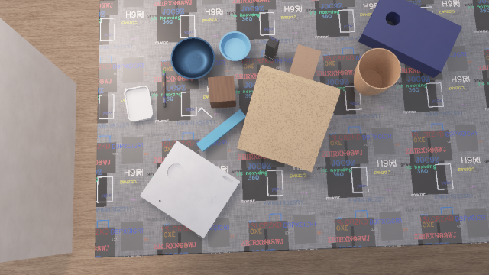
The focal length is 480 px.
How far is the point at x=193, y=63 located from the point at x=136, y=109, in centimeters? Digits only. 16.2
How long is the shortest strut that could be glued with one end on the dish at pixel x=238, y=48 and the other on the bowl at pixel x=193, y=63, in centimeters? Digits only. 1.5
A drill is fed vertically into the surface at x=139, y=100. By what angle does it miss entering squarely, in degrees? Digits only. 0
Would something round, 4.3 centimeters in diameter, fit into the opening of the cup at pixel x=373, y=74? Yes.
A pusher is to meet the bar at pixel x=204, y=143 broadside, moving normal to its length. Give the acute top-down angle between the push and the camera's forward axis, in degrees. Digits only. 39
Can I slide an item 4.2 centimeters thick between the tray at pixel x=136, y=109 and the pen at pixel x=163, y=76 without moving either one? No.
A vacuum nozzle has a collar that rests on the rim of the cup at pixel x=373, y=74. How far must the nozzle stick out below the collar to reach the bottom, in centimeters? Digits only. 9.1
